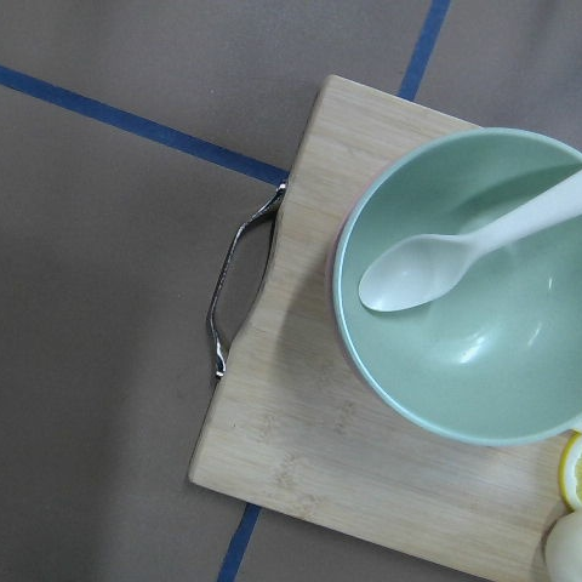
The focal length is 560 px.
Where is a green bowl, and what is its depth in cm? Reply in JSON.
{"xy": [489, 364], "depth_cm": 28.2}
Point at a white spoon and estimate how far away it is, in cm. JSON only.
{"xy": [423, 266], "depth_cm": 27.4}
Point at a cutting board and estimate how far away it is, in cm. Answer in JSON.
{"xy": [300, 441], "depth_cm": 31.4}
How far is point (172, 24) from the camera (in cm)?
31.3
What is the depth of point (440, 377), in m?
0.281
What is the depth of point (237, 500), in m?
0.322
